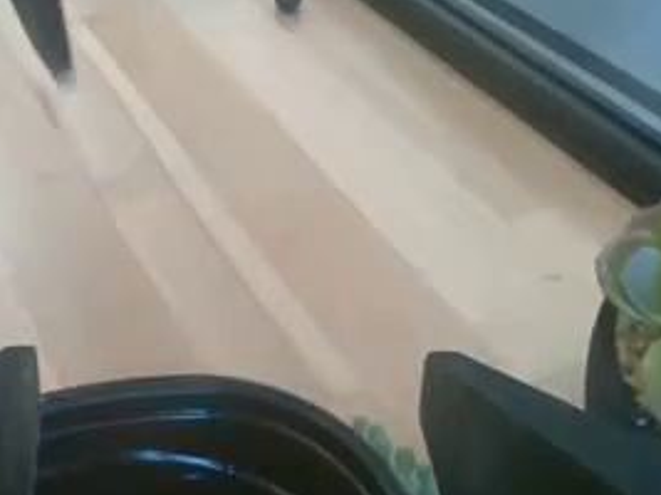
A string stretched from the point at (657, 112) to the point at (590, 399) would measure one hundred seventy-six centimetres.
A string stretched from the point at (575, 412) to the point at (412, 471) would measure seventeen centimetres.
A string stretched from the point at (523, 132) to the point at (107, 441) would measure twenty-five centimetres.
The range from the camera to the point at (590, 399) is twenty-four centimetres.
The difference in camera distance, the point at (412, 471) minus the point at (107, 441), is four centimetres.
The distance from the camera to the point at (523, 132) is thirty-nine centimetres.
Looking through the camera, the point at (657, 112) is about one hundred eighty-seven centimetres away.
